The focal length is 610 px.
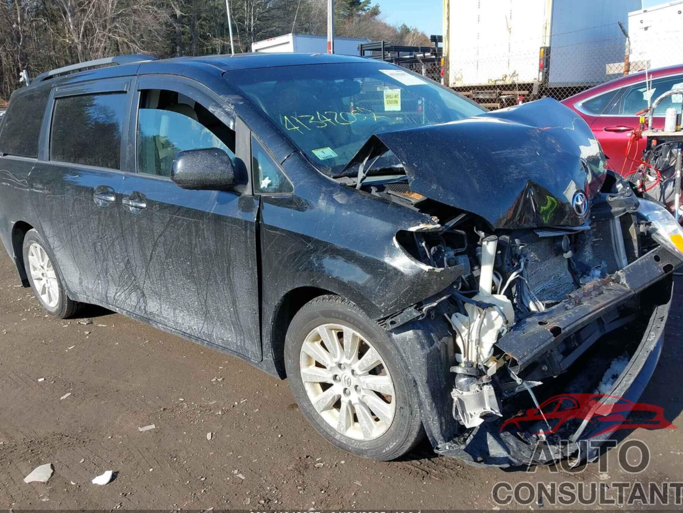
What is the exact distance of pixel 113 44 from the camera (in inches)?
1157

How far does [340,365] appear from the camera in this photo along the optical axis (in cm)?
296

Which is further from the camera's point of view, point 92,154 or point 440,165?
point 92,154

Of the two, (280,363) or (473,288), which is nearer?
(473,288)

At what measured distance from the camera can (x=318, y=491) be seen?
9.32 ft

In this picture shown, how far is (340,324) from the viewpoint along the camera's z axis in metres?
2.87

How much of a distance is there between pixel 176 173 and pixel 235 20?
124 ft

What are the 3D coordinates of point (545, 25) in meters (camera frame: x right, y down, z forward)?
(4.34, -4.92, 12.90)

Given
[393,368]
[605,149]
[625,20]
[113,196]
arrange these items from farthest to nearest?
[625,20] > [605,149] > [113,196] > [393,368]

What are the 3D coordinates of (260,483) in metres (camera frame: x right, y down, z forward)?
(-0.39, 1.10, 2.95)

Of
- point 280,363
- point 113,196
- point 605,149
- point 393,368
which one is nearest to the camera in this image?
point 393,368

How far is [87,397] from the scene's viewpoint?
3.99 metres

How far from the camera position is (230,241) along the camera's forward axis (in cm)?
331

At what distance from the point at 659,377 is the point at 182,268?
116 inches

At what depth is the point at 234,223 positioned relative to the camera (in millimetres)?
3272

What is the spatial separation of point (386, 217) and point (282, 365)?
44.9 inches

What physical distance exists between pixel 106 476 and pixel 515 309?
2.20m

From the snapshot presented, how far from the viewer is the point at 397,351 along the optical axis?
2636mm

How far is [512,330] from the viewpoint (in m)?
2.59

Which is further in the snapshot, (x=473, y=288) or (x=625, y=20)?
(x=625, y=20)

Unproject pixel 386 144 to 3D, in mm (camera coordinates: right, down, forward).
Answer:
(207, -513, 2774)

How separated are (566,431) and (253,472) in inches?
59.8

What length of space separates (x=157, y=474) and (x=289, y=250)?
52.1 inches
